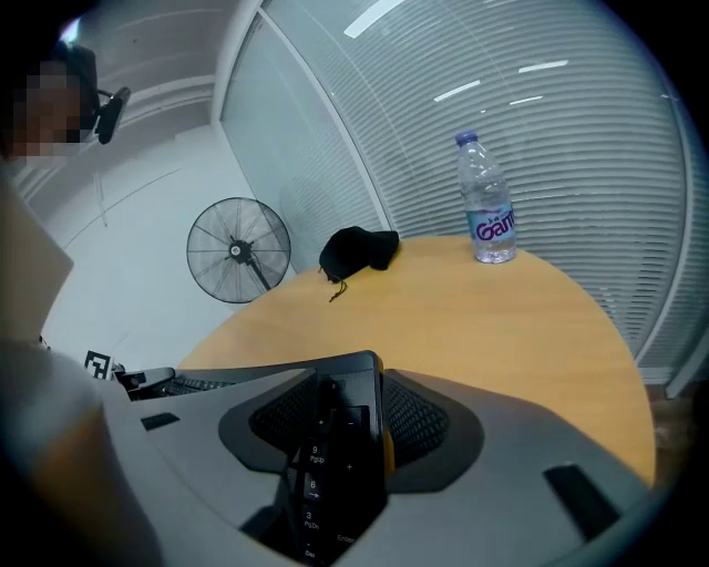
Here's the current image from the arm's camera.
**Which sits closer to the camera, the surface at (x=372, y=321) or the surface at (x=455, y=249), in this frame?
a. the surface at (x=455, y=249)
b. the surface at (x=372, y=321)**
b

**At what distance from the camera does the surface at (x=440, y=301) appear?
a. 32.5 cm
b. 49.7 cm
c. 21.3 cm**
c

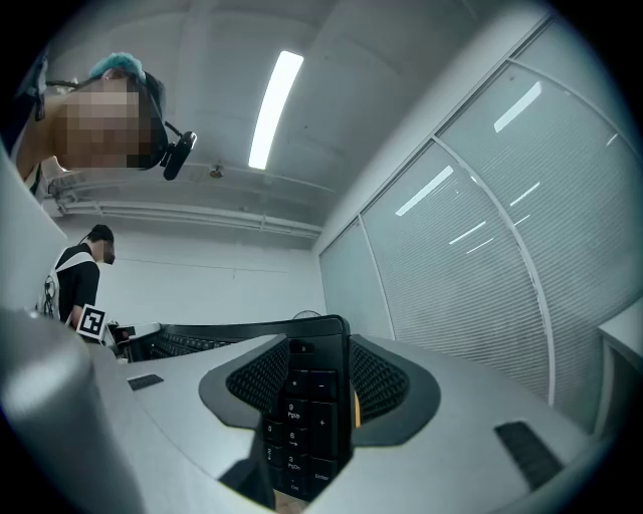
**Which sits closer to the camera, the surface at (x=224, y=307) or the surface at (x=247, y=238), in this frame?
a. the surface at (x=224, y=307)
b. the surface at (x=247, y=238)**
a

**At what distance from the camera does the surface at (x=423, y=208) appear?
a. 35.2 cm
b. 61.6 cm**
b

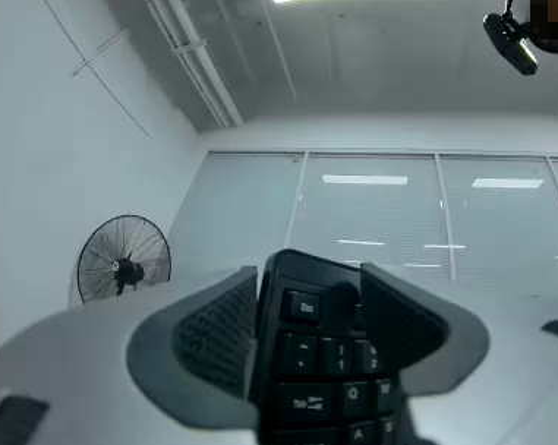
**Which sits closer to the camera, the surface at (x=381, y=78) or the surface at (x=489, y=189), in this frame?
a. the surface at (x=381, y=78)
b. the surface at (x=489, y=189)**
b

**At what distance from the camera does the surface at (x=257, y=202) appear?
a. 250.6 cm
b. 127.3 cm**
b

